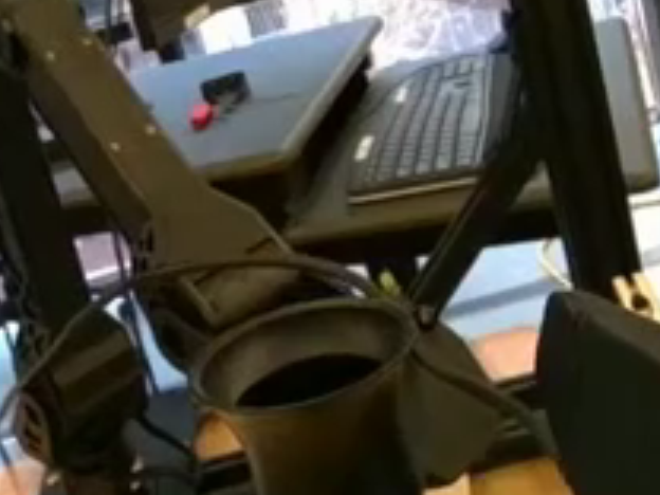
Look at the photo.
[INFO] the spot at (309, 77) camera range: 131 cm
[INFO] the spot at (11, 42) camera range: 56 cm
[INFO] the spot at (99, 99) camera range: 54 cm
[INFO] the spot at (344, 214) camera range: 104 cm
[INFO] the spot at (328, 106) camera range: 123 cm
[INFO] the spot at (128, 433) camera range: 73 cm
